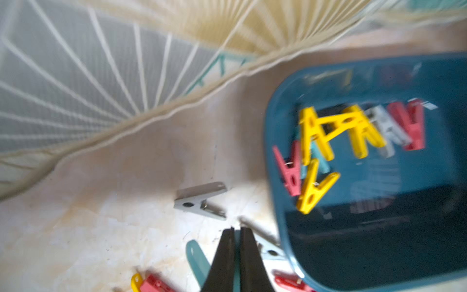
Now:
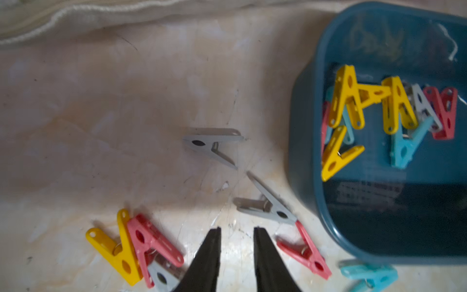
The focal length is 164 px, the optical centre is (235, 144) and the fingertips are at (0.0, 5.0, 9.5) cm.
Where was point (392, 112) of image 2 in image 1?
[357, 140]
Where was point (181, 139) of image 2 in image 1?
[174, 201]
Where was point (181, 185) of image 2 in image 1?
[181, 241]
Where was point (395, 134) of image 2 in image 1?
[367, 156]
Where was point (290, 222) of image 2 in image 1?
[281, 258]
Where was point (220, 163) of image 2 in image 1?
[210, 217]
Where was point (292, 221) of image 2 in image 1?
[283, 257]
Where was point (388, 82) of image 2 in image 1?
[349, 110]
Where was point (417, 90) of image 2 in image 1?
[380, 110]
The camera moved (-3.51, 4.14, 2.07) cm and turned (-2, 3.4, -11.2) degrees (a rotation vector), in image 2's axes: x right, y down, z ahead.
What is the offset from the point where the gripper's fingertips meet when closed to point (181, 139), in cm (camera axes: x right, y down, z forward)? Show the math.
In image 1: (174, 201)
Lens distortion: small, but non-square pixels can throw off triangulation
Depth ≈ 15.5 cm
Right of the camera = (x - centre x) * depth / focal length = (181 - 235) * 15.5 / 164 = -5.1 cm
Down from the camera = (y - centre y) * depth / focal length = (139 - 144) * 15.5 / 164 = -0.5 cm
Offset = (right, down, depth) - fingertips = (-5.1, -0.5, 15.5) - (0.0, 5.0, 9.5) = (-5.1, -5.5, 6.0) cm
Would the fingertips close on that exact spot? no
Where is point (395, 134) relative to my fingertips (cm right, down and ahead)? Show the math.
In image 1: (367, 156)
Lens distortion: small
Corrected for the turn = (367, 156) rotated by (2, -3.4, 11.2) degrees = (347, 173)
Disparity in x = 347 - 395 = -48 px
Pixels from centre = 347 - 235 = 112 px
Depth = (focal length * move right - pixels from centre * move ahead) / disparity = (164 * (-3.51) - 112 * 2.07) / (-48) = (-575.64 - 231.84) / (-48) = -807.48 / (-48) = 16.8 cm
Right of the camera = (x - centre x) * depth / focal length = (395 - 235) * 16.8 / 164 = 16.4 cm
Down from the camera = (y - centre y) * depth / focal length = (134 - 144) * 16.8 / 164 = -1.0 cm
Offset = (right, down, depth) - fingertips = (16.4, -1.0, 16.8) - (0.0, 5.0, 9.5) = (16.4, -6.0, 7.3) cm
Would the fingertips close on that exact spot? no
